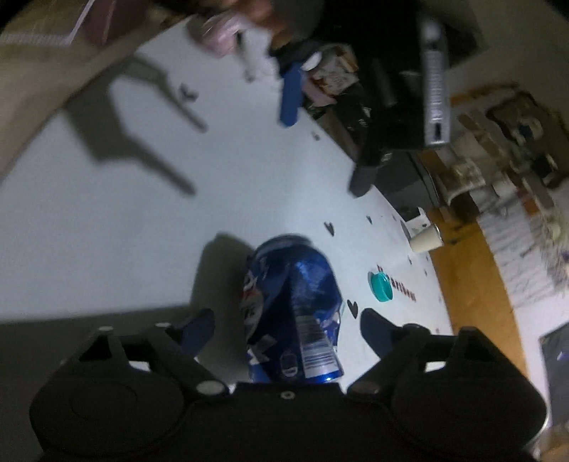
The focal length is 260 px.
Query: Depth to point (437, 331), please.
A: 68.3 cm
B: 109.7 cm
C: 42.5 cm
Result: A
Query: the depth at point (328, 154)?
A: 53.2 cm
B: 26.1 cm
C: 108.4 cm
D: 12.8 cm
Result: A
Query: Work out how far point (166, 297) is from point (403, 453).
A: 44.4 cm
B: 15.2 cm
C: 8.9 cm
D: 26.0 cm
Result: B
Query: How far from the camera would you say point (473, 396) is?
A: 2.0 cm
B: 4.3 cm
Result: B
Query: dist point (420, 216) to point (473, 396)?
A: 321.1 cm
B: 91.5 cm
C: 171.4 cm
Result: C
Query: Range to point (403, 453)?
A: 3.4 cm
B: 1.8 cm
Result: A
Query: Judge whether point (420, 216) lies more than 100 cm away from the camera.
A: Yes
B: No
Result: A
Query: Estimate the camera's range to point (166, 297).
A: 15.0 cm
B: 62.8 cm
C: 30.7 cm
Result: A
